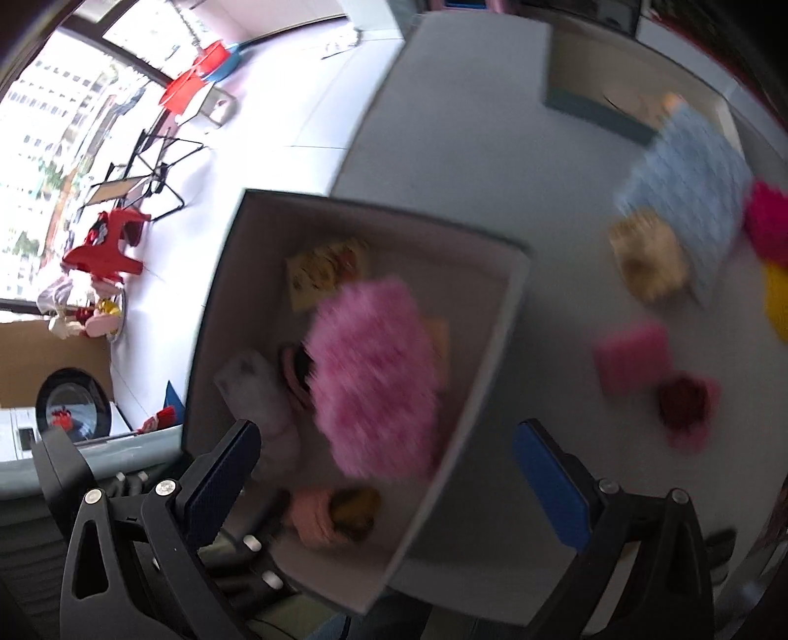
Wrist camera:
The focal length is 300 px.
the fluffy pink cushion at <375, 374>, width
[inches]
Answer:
3.2 inches.
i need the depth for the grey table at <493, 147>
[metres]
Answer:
0.233 metres.
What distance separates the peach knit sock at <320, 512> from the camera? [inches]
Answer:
8.2 inches.
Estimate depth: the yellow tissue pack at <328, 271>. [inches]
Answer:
10.0 inches.
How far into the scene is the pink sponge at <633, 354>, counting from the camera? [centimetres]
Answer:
17.5 centimetres.
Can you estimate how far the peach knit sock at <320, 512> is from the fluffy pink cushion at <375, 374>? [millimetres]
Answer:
132 millimetres.
